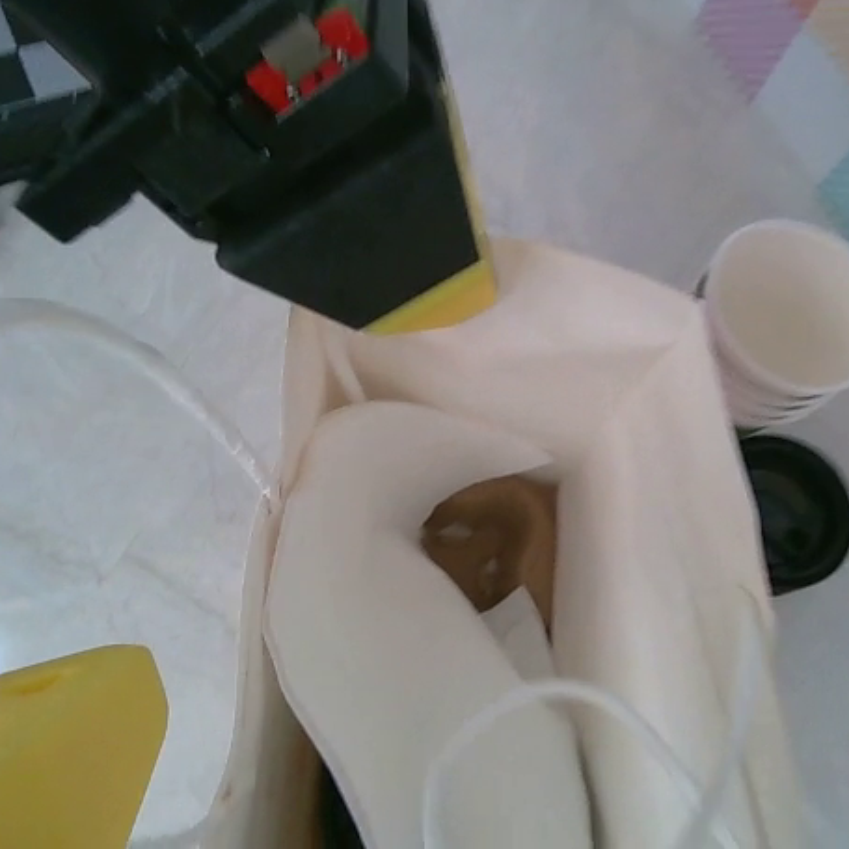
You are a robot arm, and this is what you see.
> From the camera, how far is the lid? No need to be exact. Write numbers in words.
seventeen inches
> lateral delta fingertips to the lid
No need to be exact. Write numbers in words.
right by seven inches
